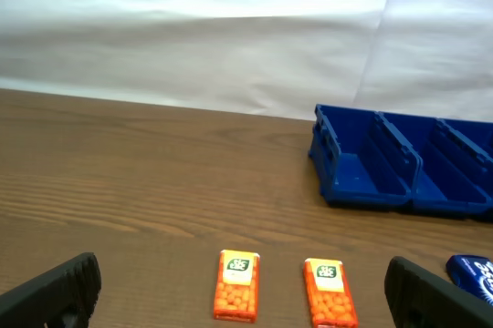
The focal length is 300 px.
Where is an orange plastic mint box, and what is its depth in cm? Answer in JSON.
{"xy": [237, 283], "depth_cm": 26.2}
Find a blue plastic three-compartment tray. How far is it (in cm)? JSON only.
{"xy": [416, 163], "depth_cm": 34.2}
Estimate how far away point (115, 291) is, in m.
0.260
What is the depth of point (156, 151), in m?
0.460
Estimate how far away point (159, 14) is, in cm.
50.6
